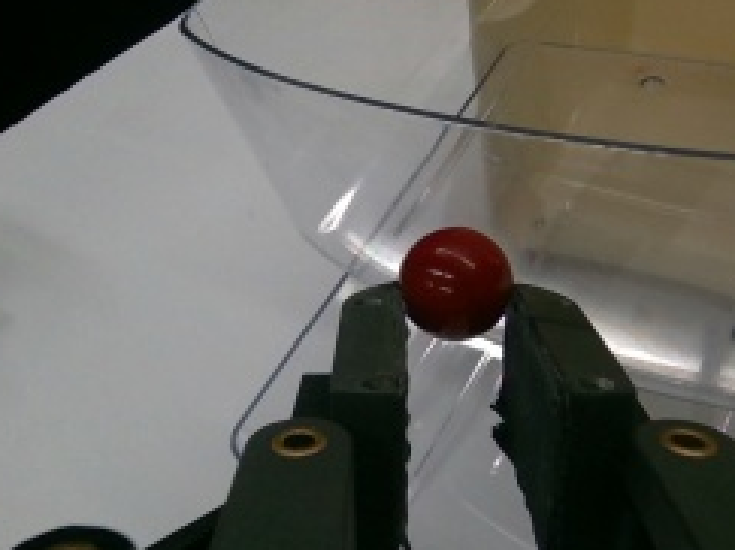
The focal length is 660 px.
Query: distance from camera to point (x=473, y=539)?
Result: 0.193 metres
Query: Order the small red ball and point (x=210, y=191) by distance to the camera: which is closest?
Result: The small red ball
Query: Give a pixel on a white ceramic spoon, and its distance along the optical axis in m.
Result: I'd need a view that shows the white ceramic spoon, and this one doesn't.
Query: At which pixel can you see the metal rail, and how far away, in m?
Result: I can't see the metal rail here.
